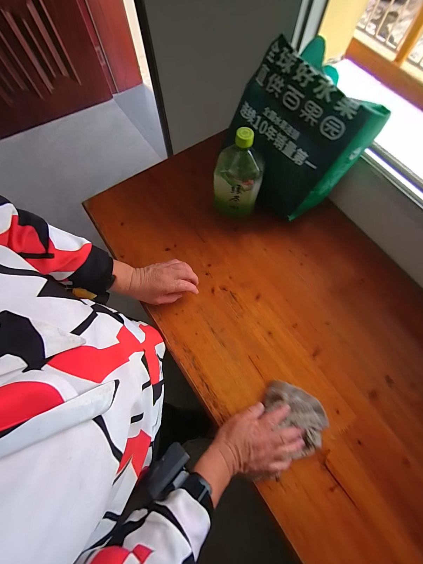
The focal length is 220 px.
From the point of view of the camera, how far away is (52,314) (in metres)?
0.20

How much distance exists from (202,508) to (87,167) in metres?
2.02

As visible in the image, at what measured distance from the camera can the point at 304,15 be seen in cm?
44.2

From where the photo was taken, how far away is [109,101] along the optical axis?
179.2 centimetres

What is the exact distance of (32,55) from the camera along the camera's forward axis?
138.2 cm

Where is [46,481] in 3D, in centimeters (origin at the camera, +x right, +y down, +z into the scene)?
(-10.9, 13.1, 14.8)

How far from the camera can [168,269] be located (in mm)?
448

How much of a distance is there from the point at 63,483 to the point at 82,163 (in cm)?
202.3

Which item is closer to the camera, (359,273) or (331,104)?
(331,104)

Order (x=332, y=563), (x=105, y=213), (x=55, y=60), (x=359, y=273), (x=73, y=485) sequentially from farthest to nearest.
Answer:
1. (x=55, y=60)
2. (x=105, y=213)
3. (x=359, y=273)
4. (x=332, y=563)
5. (x=73, y=485)

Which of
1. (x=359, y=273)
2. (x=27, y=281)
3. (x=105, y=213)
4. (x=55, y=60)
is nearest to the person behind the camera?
(x=27, y=281)

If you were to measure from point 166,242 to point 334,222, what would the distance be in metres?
0.41

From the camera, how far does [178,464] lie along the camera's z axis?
0.34 m

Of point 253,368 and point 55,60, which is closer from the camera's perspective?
point 253,368

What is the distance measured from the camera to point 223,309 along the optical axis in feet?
1.65

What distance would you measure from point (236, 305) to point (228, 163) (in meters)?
0.32

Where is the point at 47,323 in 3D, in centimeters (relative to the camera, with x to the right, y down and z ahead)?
(-14.0, 3.5, 19.2)

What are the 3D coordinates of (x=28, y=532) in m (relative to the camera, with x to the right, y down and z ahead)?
(-0.108, 0.148, 0.133)

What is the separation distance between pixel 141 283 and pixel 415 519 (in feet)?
2.04

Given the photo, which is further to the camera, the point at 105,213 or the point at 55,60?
the point at 55,60

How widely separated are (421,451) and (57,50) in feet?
8.13

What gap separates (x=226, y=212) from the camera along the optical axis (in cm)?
57.7

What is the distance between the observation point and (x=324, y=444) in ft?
1.37
